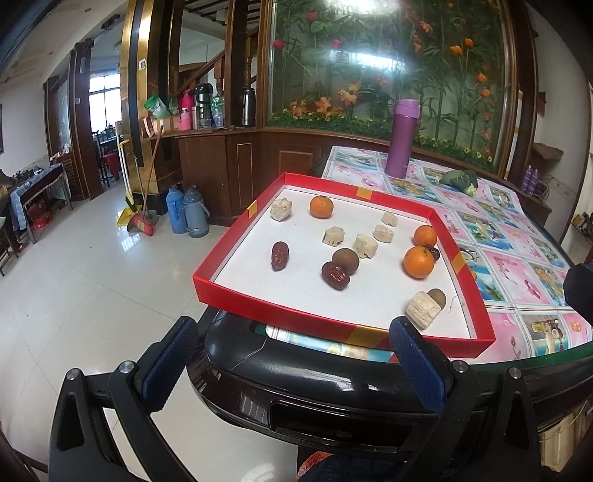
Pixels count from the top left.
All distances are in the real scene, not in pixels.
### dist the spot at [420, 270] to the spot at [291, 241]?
14.3 centimeters

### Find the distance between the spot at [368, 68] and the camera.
105.2 centimeters

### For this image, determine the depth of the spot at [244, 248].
23.6 centimeters

